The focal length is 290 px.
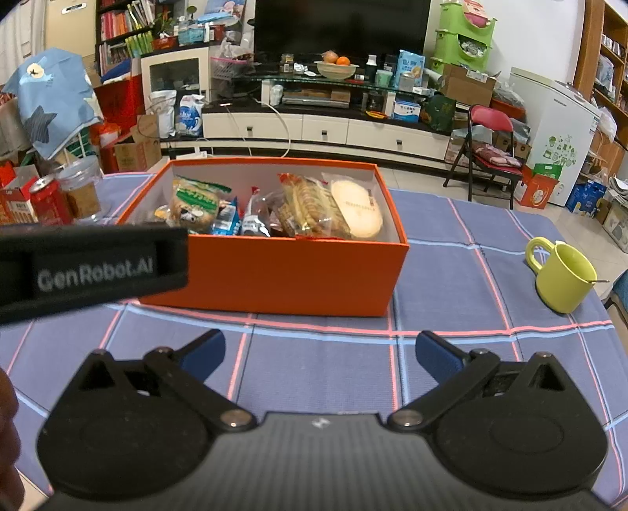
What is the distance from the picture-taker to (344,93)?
1.40 m

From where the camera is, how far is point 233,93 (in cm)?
149.2

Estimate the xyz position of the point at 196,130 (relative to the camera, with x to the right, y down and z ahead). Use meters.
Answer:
(-0.731, -0.748, 1.452)

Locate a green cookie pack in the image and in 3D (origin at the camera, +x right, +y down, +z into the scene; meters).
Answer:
(196, 204), at (-0.131, -0.058, 0.278)

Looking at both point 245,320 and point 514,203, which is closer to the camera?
point 245,320

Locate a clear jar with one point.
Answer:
[80,188]

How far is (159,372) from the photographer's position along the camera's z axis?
0.07 metres

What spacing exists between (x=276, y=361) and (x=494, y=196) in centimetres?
169.0

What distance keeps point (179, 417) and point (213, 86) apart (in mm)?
1817

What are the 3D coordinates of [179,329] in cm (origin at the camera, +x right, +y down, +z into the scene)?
(-15.1, 7.1, 27.4)

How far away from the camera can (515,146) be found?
52.62 inches

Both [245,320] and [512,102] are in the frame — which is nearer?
[245,320]

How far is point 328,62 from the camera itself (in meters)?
1.32

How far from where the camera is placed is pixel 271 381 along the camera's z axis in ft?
0.81

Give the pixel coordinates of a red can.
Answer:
(49, 202)

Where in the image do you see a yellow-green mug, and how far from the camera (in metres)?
(563,275), 0.305 metres

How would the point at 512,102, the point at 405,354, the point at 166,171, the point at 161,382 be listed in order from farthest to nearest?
the point at 512,102, the point at 166,171, the point at 405,354, the point at 161,382

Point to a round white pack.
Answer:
(356, 208)

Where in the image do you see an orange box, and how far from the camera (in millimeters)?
[275, 275], 261 millimeters

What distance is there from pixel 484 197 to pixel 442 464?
67.71 inches

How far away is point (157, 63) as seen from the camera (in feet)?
4.05

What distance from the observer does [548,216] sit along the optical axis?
1.43 m

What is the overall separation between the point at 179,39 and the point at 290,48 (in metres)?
0.68
